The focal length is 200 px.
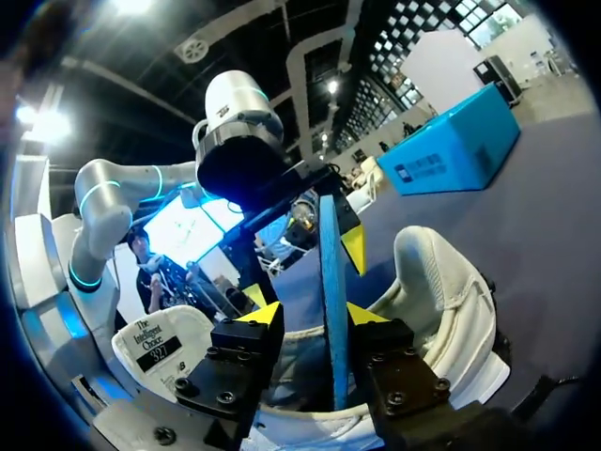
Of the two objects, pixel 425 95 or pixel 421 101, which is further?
pixel 421 101

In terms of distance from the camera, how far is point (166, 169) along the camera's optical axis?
1.448ft

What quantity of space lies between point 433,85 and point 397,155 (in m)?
5.949

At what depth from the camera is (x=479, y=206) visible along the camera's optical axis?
0.765ft

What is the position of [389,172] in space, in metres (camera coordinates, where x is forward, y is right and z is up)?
(0.565, 0.234, 0.182)

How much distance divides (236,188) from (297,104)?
7288mm

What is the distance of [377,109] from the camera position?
6181 mm

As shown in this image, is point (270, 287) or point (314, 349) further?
point (270, 287)

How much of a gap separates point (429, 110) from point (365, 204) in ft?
19.792

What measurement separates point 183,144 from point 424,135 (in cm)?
625.7

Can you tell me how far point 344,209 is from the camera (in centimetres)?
15.8

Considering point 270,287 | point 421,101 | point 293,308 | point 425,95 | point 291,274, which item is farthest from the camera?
point 421,101

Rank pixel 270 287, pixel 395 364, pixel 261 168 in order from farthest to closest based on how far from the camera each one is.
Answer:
pixel 270 287, pixel 261 168, pixel 395 364

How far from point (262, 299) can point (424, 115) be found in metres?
7.481

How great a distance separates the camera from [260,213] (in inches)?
7.61

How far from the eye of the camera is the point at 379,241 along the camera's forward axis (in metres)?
0.429

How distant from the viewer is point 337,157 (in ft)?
23.306

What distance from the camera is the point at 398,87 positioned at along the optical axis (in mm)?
5128

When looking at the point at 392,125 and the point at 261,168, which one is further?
the point at 392,125

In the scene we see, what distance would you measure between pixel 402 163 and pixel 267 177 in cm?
42.0

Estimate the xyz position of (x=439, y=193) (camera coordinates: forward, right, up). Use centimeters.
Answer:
(39.5, 29.6, 9.0)

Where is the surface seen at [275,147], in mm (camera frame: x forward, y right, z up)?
(159, -33, 73)

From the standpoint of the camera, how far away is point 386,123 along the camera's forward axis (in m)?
6.145
